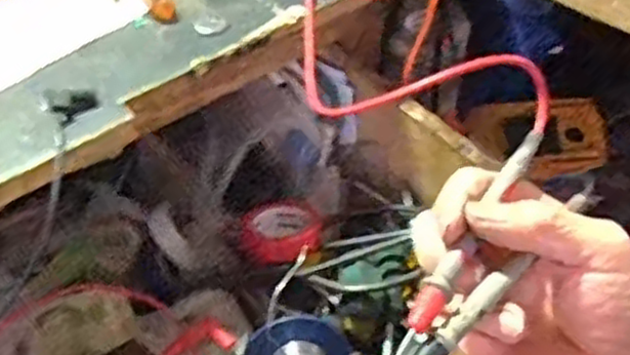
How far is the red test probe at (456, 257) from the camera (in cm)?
34.1
